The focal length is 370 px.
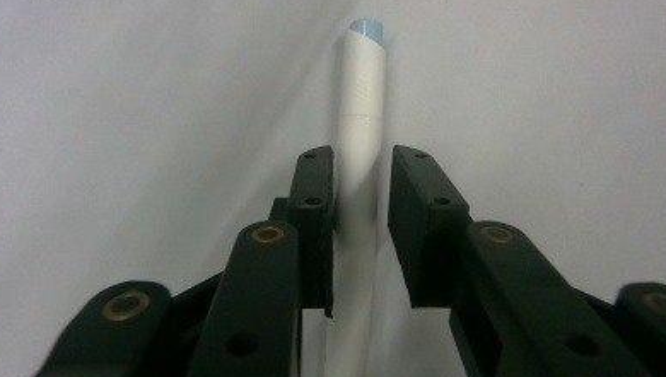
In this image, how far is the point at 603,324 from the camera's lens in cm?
5.2

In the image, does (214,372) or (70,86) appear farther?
(70,86)

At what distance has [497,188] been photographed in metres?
0.114

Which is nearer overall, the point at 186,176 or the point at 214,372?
the point at 214,372

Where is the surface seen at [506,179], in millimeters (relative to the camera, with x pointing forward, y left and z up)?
(114, -54, 3)

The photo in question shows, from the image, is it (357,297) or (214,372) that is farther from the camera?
(357,297)

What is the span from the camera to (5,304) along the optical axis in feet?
0.368

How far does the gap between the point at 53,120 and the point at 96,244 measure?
0.041 m

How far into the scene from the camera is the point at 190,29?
0.116m

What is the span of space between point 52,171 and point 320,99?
3.39 inches

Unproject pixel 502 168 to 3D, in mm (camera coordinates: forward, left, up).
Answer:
(114, -53, 6)

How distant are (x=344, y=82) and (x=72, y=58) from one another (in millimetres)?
86

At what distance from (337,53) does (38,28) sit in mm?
94

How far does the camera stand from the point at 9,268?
0.370ft

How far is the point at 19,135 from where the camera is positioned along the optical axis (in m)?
0.115

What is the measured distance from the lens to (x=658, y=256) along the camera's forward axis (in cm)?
11.3

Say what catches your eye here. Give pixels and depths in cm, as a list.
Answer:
- slim white pen [357, 161]: 9.7 cm

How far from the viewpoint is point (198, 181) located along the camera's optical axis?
11.4 cm
